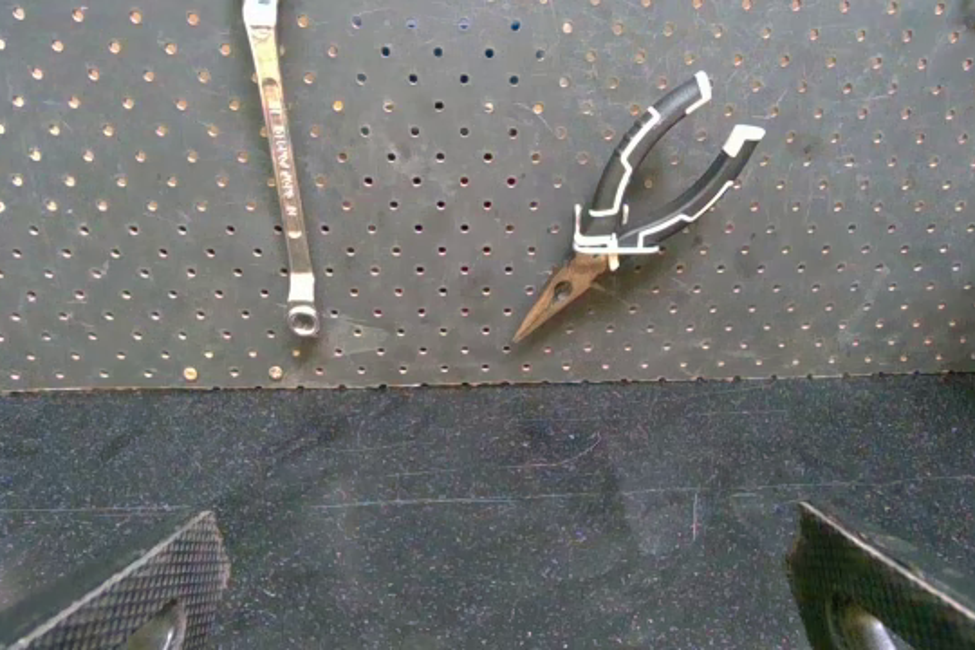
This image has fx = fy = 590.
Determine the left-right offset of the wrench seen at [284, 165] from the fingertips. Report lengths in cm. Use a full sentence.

I need to move sideways to line up with the wrench seen at [284, 165], and the move is 12.0 centimeters left.

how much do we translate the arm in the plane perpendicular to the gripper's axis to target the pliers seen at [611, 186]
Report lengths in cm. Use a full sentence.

The sideways and vertical offset from the gripper's axis to the pliers seen at [611, 186] is 4.6 centimeters right and 0.5 centimeters up.

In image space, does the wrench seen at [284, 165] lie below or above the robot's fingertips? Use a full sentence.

In the picture, the wrench seen at [284, 165] is above the robot's fingertips.

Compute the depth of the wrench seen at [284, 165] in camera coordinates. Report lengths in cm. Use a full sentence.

The wrench seen at [284, 165] lies at roughly 29.6 centimeters from the camera.

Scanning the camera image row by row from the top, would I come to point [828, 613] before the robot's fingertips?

No.

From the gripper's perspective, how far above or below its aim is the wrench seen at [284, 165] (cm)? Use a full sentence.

Seen from the wrist camera, the wrench seen at [284, 165] sits off the gripper axis vertically, at 1.5 centimeters up.

